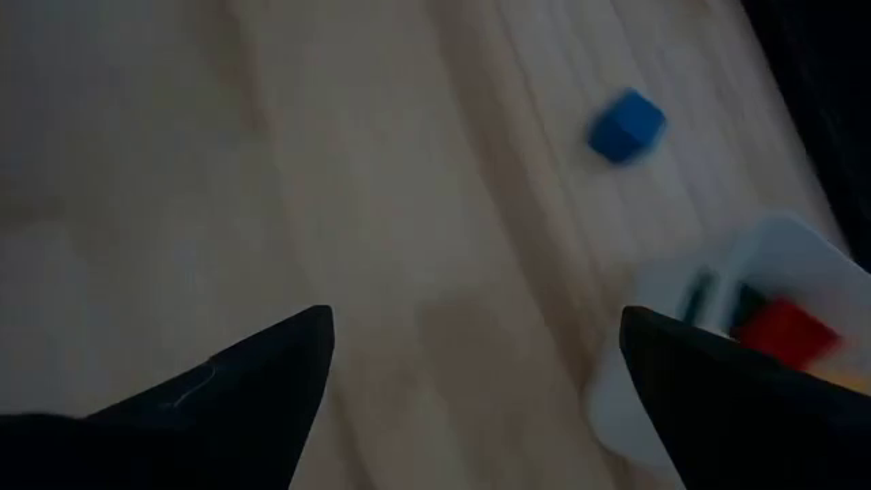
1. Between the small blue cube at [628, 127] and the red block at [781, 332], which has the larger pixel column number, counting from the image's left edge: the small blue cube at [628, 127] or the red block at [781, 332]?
the red block
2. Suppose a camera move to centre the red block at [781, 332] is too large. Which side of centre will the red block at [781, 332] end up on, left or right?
left
